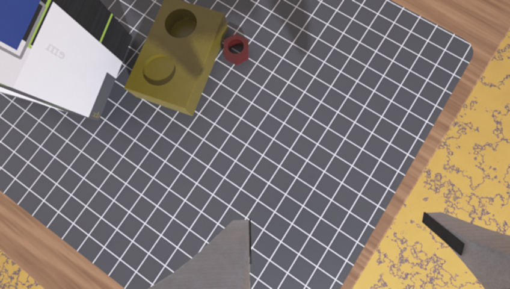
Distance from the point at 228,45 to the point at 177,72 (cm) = 5
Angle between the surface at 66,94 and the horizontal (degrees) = 90
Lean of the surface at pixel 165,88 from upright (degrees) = 90
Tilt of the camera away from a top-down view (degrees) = 9
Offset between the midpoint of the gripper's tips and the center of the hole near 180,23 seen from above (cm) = 17
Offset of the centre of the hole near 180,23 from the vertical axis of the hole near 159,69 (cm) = 4
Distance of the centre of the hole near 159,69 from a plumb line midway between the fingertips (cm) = 15
